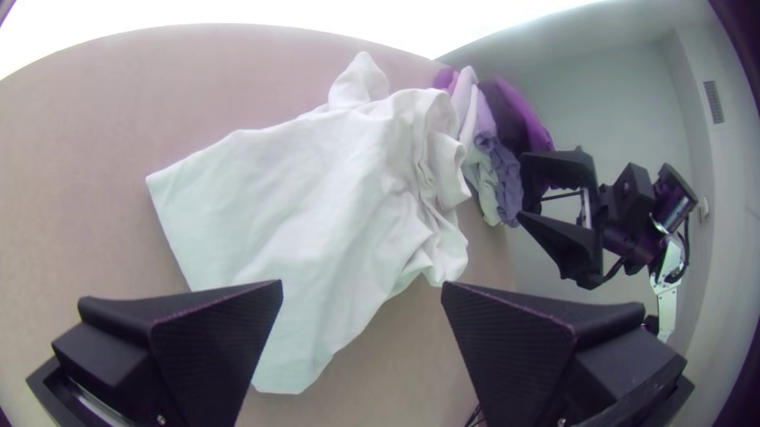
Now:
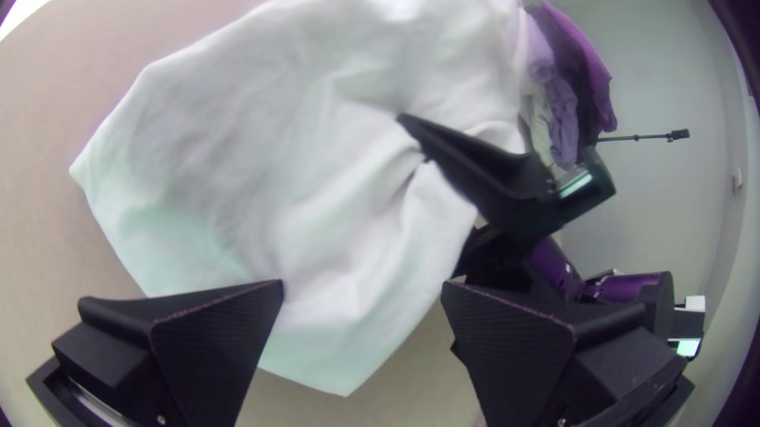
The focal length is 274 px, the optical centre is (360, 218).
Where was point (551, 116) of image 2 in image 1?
[496, 180]
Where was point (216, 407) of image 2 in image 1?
on the gripper
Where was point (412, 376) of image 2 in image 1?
[363, 393]
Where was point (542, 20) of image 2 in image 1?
[491, 96]
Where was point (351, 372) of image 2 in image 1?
[309, 362]
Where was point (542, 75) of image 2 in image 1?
[486, 145]
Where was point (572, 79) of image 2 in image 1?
[514, 146]
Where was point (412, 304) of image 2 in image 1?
[353, 316]
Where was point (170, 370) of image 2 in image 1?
on the gripper
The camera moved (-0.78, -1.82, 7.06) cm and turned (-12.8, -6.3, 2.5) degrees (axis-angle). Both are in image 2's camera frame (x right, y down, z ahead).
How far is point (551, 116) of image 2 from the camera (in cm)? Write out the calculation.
Match in image 1: (496, 180)
Lens distortion: too large to triangulate
Depth by eye ~ 34.3 cm
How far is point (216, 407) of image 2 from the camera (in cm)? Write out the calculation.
Match in image 1: it moves with the camera, so can't triangulate
Depth by eye ~ 5.5 cm
